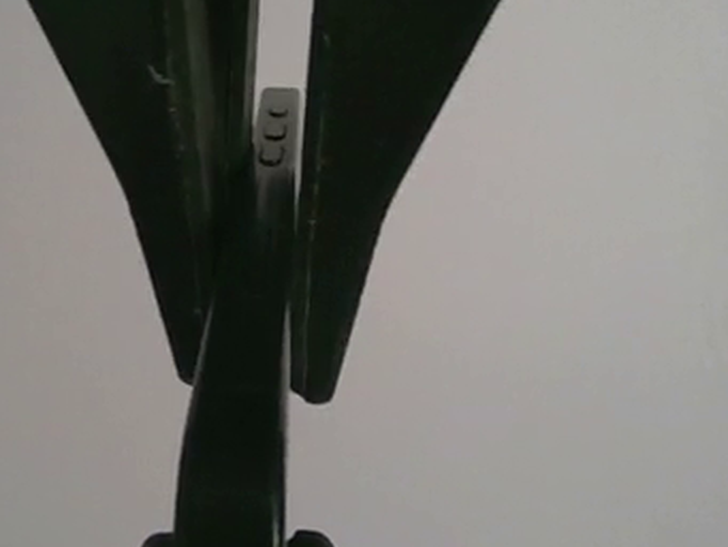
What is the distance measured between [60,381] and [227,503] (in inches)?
19.09

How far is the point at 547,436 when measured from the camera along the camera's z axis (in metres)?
0.62

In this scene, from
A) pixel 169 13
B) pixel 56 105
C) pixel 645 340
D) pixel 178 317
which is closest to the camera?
pixel 169 13

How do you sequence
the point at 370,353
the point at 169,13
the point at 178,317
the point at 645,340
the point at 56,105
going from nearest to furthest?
the point at 169,13 → the point at 178,317 → the point at 56,105 → the point at 370,353 → the point at 645,340

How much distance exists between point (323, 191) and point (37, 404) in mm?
475

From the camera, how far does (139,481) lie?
1.824 ft

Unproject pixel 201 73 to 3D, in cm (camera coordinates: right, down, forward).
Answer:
(-1.8, -2.3, 10.2)

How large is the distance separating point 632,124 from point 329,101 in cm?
53.1

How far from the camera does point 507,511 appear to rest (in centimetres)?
62.2

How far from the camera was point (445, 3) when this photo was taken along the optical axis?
3.52 inches

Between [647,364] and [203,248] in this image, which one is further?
[647,364]

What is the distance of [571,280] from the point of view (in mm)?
603

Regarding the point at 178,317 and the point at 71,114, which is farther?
the point at 71,114

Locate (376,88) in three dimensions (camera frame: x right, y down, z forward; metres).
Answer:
(0.001, -0.019, 0.095)

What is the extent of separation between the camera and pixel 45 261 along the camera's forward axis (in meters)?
0.52

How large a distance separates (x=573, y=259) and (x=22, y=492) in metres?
0.37

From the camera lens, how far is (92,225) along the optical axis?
0.52m

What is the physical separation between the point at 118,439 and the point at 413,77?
1.621 feet

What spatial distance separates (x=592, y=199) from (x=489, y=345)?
0.362 ft

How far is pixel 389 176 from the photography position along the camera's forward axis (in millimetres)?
102

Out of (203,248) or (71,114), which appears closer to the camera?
(203,248)

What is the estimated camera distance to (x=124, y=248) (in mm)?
529

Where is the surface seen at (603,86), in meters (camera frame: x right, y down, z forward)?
(0.143, -0.114, 0.584)
